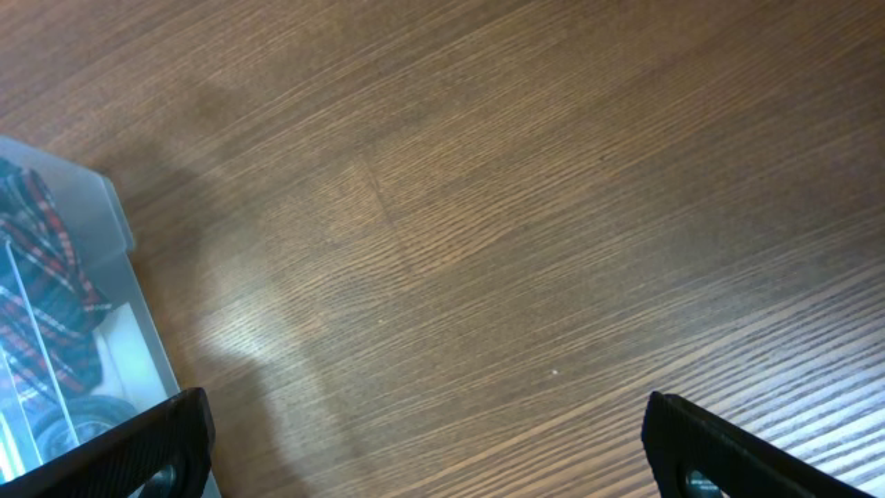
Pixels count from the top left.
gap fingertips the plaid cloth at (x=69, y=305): 0.29 m
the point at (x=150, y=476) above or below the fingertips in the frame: below
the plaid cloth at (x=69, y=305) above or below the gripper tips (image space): above
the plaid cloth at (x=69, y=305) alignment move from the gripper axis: 0.23 m left, 0.08 m down
